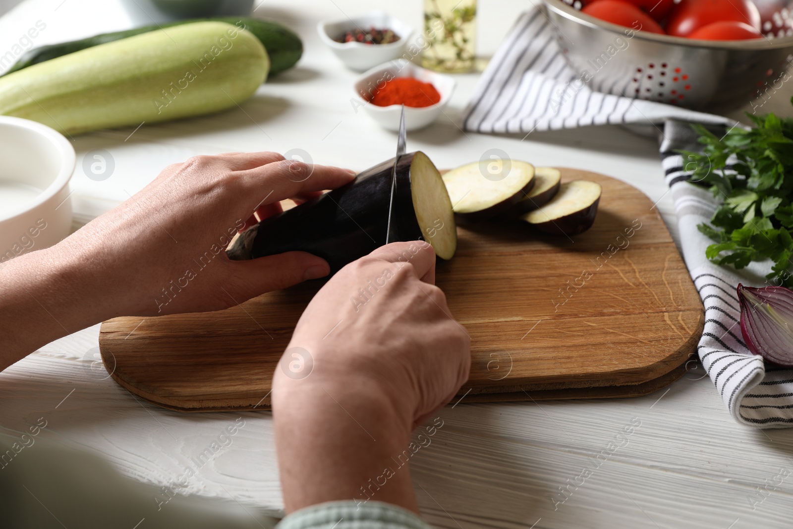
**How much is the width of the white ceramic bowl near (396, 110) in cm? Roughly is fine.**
9 cm wide.

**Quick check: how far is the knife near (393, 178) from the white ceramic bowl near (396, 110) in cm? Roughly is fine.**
Somewhere around 20 cm.

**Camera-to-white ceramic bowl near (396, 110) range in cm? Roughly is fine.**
Estimated at 72 cm.

